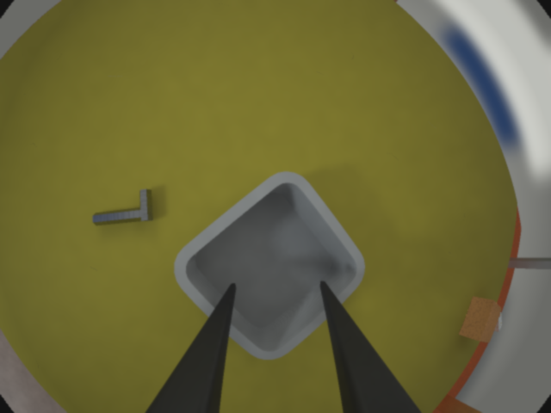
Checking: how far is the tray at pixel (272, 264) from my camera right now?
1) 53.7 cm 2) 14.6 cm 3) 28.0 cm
2
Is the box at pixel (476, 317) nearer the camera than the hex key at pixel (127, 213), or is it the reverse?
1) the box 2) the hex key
2
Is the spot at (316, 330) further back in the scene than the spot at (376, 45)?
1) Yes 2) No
2
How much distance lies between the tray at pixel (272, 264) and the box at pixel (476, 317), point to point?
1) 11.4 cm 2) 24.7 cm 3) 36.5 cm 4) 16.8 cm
3
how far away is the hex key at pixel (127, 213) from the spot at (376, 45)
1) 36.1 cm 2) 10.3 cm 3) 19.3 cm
1
